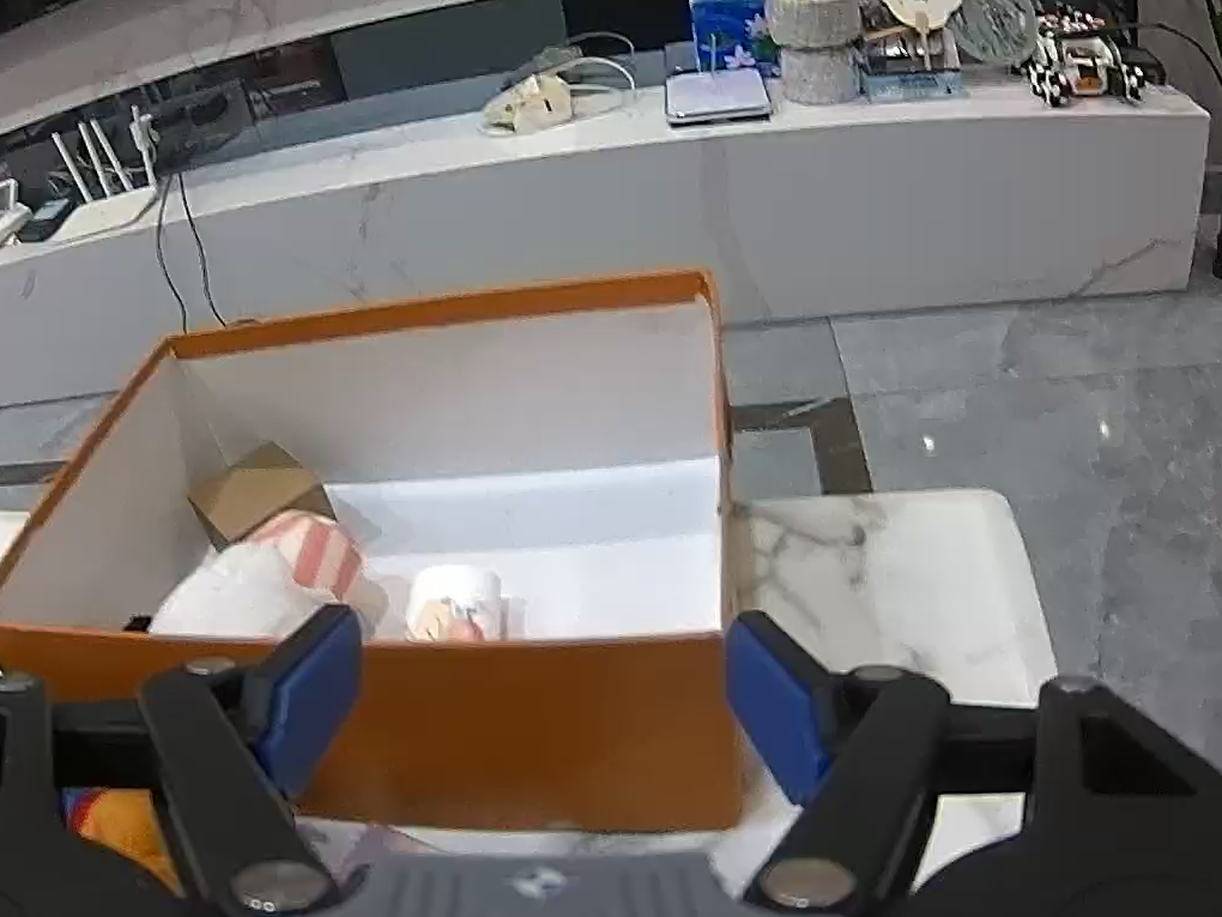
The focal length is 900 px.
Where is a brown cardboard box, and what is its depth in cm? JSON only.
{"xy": [271, 484], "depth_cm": 45.7}
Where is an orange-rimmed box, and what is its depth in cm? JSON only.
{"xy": [544, 435], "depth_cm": 47.5}
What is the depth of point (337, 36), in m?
1.421
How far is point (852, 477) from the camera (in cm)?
102.8
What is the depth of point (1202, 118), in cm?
100.5
